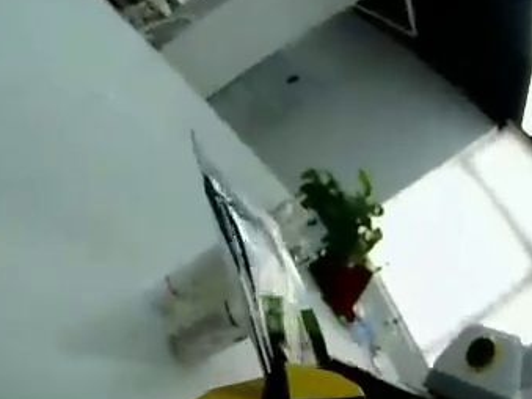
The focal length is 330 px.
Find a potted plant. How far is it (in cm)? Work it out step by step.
Pixel: (346, 215)
Opposite edges: (341, 187), (341, 316)
Apparent size = 316 - 187 = 129 px
Actual size ≈ 45.5 cm
Depth = focal length · actual size / apparent size = 330 · 45.5 / 129 = 116.4 cm
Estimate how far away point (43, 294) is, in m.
0.218
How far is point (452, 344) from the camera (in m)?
0.211
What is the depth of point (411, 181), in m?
2.581
